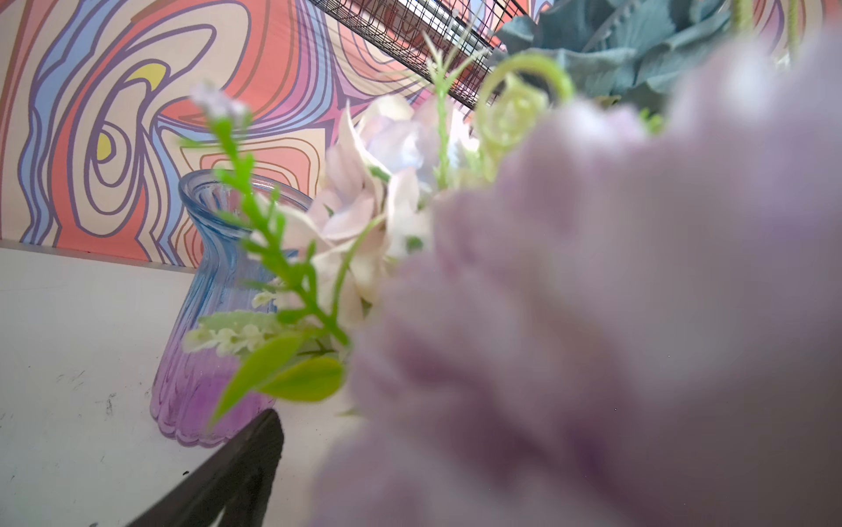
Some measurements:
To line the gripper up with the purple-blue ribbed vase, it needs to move 0.187 meters left.
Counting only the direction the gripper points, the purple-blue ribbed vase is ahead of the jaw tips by 0.117 meters.
